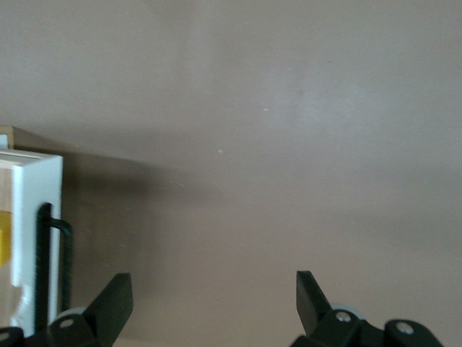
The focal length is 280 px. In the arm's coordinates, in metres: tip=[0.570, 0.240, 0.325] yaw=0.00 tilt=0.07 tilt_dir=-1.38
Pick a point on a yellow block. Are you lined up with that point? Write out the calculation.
Yellow block: at (5, 216)
Where the gripper would land: (221, 174)
Error right in the image ≈ -0.281 m
Error up in the image ≈ -0.028 m
Image right, in the arm's axes = (cos(yaw), sin(yaw)) = (cos(0.00), sin(0.00)) = (1.000, 0.000)
Image up, in the arm's axes = (-sin(yaw), cos(yaw)) = (0.000, 1.000)
Move = error right × image right + error up × image up = -0.281 × (1.000, 0.000) + (-0.028) × (0.000, 1.000) = (-0.281, -0.028) m
Goal = tip + move = (0.570, 0.240) + (-0.281, -0.028) = (0.289, 0.212) m
Distance to move = √((-0.281)² + (-0.028)²) = 0.282 m
Lined up (within 0.02 m)? 0.282 ≥ 0.02, so no
